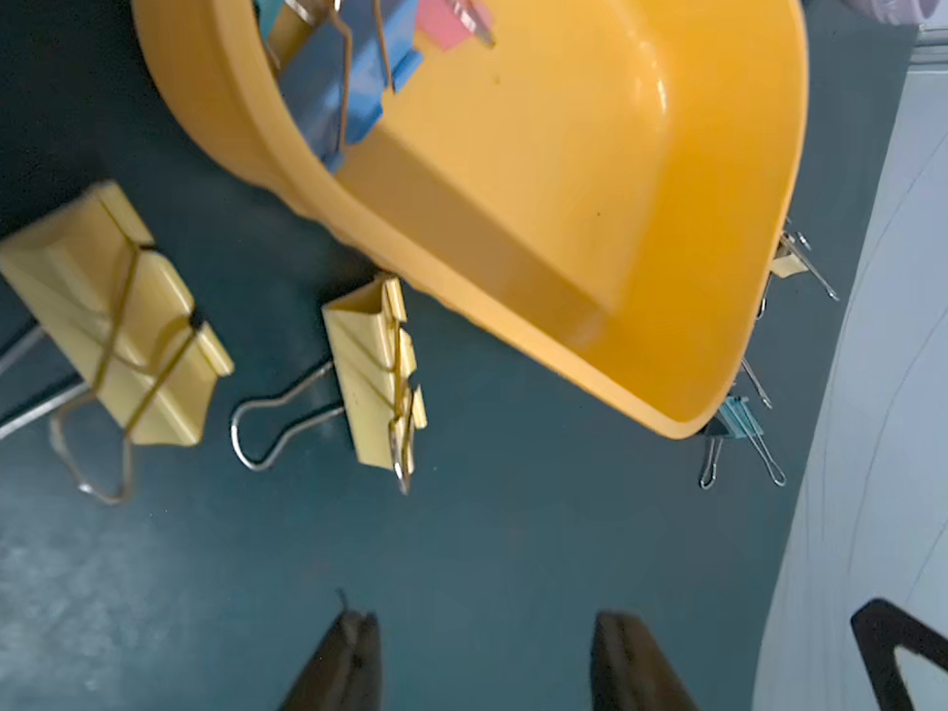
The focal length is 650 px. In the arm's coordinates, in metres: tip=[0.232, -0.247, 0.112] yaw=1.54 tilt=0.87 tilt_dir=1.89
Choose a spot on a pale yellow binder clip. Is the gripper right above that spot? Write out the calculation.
Pale yellow binder clip: pixel (108, 299)
Where the gripper would land: (180, 437)
Offset right in the picture ≈ -0.018 m
Offset up in the picture ≈ 0.039 m
Picture right, in the arm's axes = (cos(yaw), sin(yaw)) = (cos(1.54), sin(1.54)) = (0.031, 1.000)
Picture up, in the arm's axes = (-sin(yaw), cos(yaw)) = (-1.000, 0.031)
Move = offset right * picture right + offset up * picture up = -0.018 * (0.031, 1.000) + 0.039 * (-1.000, 0.031) = (-0.040, -0.017) m
Goal = tip + move = (0.232, -0.247) + (-0.040, -0.017) = (0.192, -0.264) m
Length of the move = sqrt((-0.040)^2 + (-0.017)^2) = 0.043 m
Lined up (within 0.02 m)? 0.043 >= 0.02, so no
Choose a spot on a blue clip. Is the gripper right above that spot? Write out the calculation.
Blue clip: pixel (315, 69)
Where the gripper would land: (180, 437)
Offset right in the picture ≈ 0.030 m
Offset up in the picture ≈ 0.084 m
Picture right, in the arm's axes = (cos(yaw), sin(yaw)) = (cos(1.54), sin(1.54)) = (0.031, 1.000)
Picture up, in the arm's axes = (-sin(yaw), cos(yaw)) = (-1.000, 0.031)
Move = offset right * picture right + offset up * picture up = 0.030 * (0.031, 1.000) + 0.084 * (-1.000, 0.031) = (-0.083, 0.033) m
Goal = tip + move = (0.232, -0.247) + (-0.083, 0.033) = (0.149, -0.214) m
Length of the move = sqrt((-0.083)^2 + 0.033^2) = 0.089 m
Lined up (within 0.02 m)? 0.089 >= 0.02, so no
